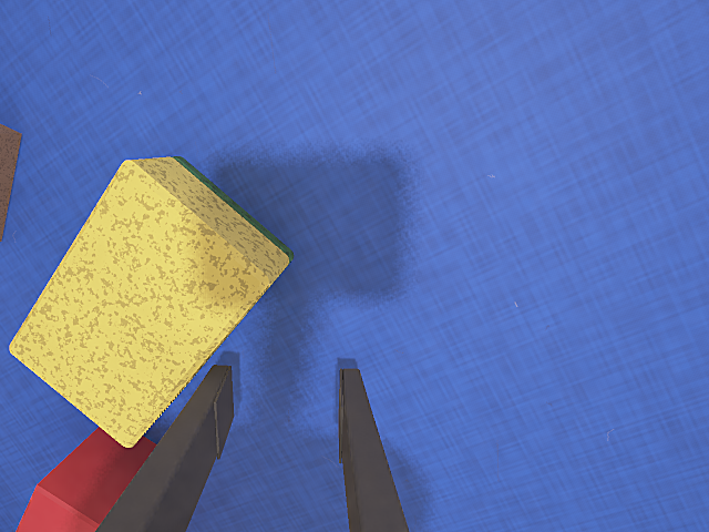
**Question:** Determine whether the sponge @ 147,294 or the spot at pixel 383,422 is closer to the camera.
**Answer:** The sponge @ 147,294 is closest.

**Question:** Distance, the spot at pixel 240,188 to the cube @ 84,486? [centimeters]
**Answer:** The distance is about 12.2 centimetres.

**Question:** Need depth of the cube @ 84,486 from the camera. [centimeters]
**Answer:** 16.1 centimetres, roughly.

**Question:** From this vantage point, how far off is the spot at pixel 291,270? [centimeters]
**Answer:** Approximately 16.7 centimetres.

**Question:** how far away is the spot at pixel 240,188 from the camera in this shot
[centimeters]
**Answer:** It's roughly 16.1 centimetres from the lens.

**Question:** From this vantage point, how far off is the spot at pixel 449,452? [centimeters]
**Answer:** It's 17.9 centimetres away.

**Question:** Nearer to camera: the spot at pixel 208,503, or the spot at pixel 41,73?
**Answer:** The spot at pixel 41,73, I think.

